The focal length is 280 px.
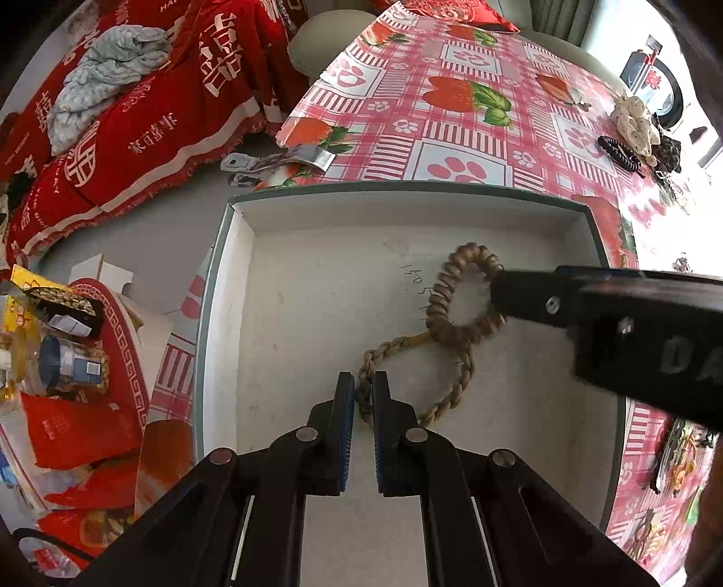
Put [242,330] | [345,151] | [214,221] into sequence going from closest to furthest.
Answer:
[242,330] → [345,151] → [214,221]

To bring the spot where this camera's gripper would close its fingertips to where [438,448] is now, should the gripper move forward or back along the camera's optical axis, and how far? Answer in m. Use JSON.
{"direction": "back", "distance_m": 0.059}

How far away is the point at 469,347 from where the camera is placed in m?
0.127

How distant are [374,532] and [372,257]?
5.80 inches

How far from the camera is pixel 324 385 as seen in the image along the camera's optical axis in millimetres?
132

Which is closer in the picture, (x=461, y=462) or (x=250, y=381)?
(x=461, y=462)

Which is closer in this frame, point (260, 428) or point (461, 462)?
point (461, 462)

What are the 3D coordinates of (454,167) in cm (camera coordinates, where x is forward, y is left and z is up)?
(16.8, -6.2, 9.7)

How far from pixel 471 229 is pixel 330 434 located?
130mm

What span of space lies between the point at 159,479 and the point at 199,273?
0.133 metres

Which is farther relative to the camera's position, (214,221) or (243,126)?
(214,221)

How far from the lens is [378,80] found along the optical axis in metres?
0.205

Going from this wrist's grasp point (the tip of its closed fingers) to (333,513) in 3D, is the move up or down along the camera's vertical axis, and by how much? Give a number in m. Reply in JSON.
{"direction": "down", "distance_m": 0.070}

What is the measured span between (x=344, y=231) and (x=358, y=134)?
0.319 feet

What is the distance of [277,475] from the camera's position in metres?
0.060

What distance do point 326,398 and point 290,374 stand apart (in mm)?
23

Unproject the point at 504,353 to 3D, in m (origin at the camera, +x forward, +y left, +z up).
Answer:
(0.129, -0.072, -0.023)

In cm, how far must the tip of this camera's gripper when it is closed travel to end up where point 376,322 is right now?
3.0

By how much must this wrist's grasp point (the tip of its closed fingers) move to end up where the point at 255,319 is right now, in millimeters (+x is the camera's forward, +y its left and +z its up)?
(14, 60, 29)

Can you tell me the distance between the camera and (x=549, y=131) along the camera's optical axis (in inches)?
6.99

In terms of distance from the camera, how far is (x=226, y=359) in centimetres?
12.9

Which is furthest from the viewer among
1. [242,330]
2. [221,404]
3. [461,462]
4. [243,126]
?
[243,126]

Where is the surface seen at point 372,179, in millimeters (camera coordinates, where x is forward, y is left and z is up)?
(170, -5, 85)

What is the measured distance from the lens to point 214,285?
122 millimetres

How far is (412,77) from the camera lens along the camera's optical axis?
0.203m

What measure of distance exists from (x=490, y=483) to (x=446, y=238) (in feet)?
0.406

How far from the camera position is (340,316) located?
0.462ft
